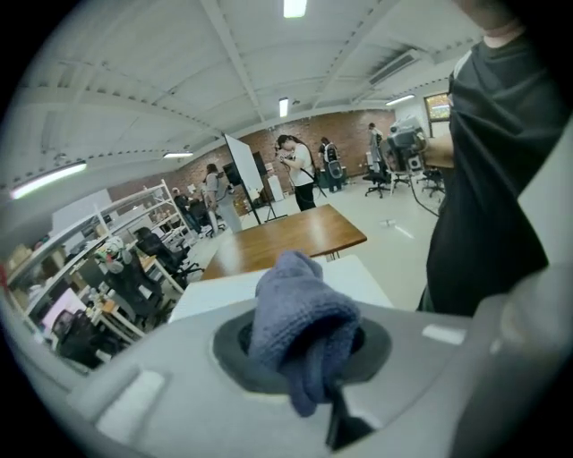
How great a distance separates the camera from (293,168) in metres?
1.766

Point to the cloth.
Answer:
(299, 321)

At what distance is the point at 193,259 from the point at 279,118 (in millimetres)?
4615

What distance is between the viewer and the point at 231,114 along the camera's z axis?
2617 millimetres

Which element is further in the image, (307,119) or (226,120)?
(307,119)

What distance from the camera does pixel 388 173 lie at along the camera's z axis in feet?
7.285

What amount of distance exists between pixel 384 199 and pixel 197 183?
5.582 meters

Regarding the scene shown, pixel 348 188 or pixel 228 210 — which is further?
pixel 348 188

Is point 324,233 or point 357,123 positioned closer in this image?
point 324,233

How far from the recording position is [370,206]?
7.411ft

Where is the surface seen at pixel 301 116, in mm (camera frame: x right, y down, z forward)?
(311, -3560, 3539)

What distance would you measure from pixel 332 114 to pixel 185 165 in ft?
17.646

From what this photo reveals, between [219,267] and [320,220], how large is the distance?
0.717 m

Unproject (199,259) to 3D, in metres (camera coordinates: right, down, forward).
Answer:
(-1.893, 0.638, 2.422)

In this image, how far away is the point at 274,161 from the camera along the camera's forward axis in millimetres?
4044

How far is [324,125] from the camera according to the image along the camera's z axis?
12.160ft

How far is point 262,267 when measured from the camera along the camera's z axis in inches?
25.96

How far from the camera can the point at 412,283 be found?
0.888m
